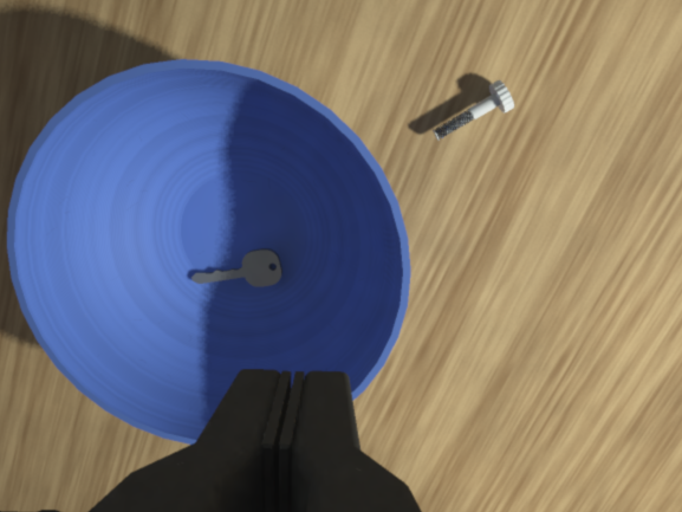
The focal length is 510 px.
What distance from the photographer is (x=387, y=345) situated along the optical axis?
206mm

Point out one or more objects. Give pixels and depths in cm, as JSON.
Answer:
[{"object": "bowl", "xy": [189, 207], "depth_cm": 25.5}, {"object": "key", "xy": [249, 270], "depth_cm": 25.9}, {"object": "bolt", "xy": [479, 109], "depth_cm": 22.9}]

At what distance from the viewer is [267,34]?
0.766ft

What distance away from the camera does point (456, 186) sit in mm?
250

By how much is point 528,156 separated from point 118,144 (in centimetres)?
18.8

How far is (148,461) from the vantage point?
0.307 metres

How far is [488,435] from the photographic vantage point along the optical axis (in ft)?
0.953

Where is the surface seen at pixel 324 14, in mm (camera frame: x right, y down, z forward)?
(-7, -109, 230)

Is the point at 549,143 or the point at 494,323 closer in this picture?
the point at 549,143

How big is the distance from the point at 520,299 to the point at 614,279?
0.154 ft

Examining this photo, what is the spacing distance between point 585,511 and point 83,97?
33.7cm

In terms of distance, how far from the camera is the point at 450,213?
0.833ft

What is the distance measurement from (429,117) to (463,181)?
1.39 inches

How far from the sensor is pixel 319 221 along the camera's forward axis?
25.2cm

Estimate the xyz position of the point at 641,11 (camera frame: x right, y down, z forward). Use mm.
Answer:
(132, -108, 223)

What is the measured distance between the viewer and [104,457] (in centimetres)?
30.8
